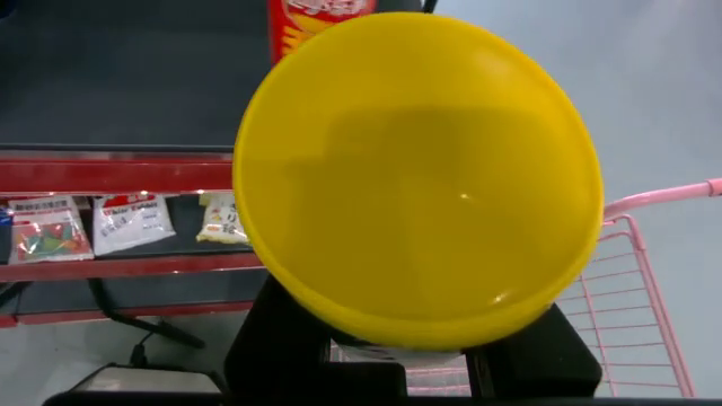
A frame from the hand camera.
Prompt: Identify the one closer to the camera: pixel [85, 253] or pixel [181, 98].
Response: Pixel [181, 98].

Prompt: For this image, determine the depth of pixel [138, 68]. [cm]
Response: 36.0 cm.

Prompt: Where along the depth axis is pixel [194, 120], counting from the camera in cm?
Response: 35.1 cm.

Prompt: Can you tell how far pixel [35, 107] is from the camera in cm?
Response: 32.7 cm.

Prompt: How much distance separates the camera from pixel [19, 173] in cm?
Response: 32.2 cm.

Prompt: Estimate the distance from the camera to pixel [68, 87]. [cm]
Response: 34.0 cm.

